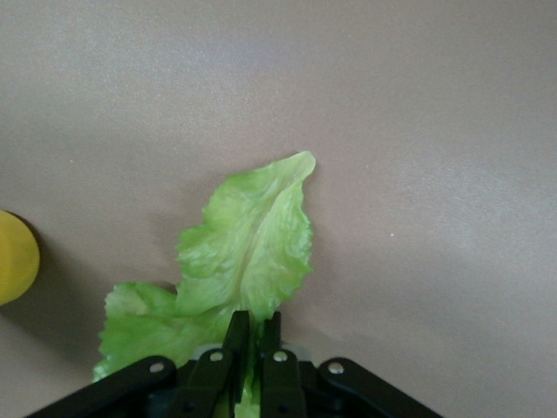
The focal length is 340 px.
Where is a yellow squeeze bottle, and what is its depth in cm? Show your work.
Pixel: (16, 256)
Edge pixels: (20, 219), (20, 296)
Size in the image = 296 - 219 = 77 px
Real size: about 3.6 cm
Depth = focal length * real size / size in the image = 340 * 3.6 / 77 = 15.9 cm
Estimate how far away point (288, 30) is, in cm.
15.6
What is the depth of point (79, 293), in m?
0.166
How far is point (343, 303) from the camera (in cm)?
16.8
